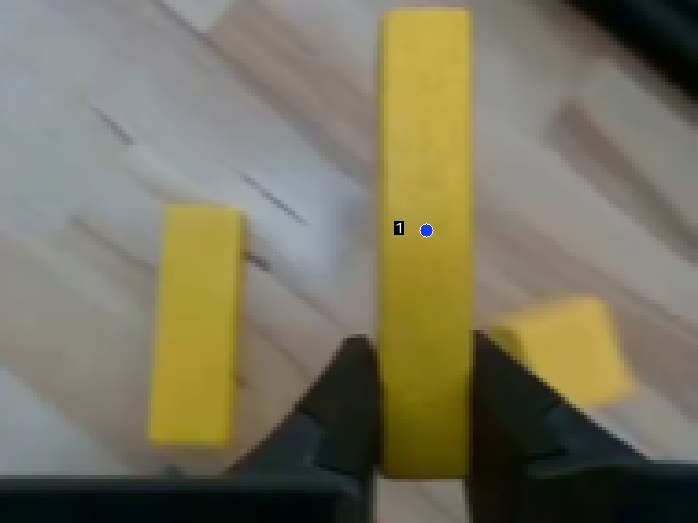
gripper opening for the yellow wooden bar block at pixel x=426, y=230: 0.015 m.
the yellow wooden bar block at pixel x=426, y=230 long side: 0.076 m.
